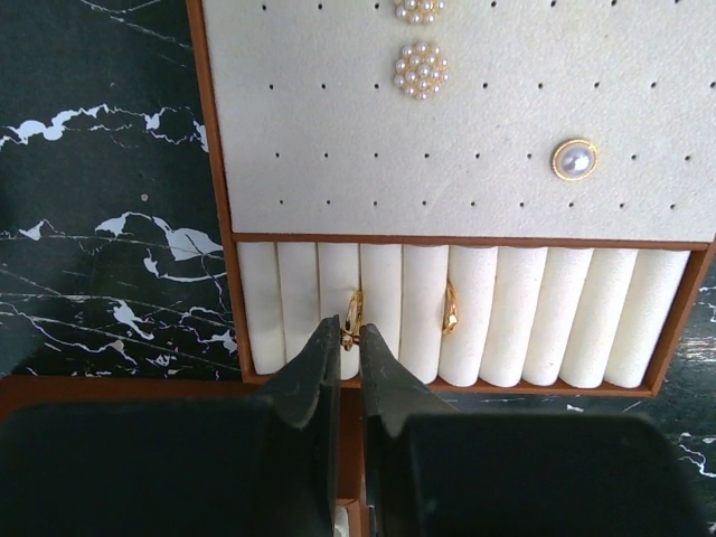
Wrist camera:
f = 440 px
Operator: How far is the surface at (175, 286) from where the picture was taken?
Robot: 17.8 cm or so.
Operator: Between the surface at (344, 122) and the surface at (492, 405), which is nearer the lens?
Robot: The surface at (344, 122), by the look of it.
Operator: How far from the camera would you say the surface at (257, 105) is?
Robot: Estimated at 12.2 cm.
Operator: Measure the surface at (344, 122) to the surface at (257, 105), straight line.
Robot: Somewhere around 2.5 cm.
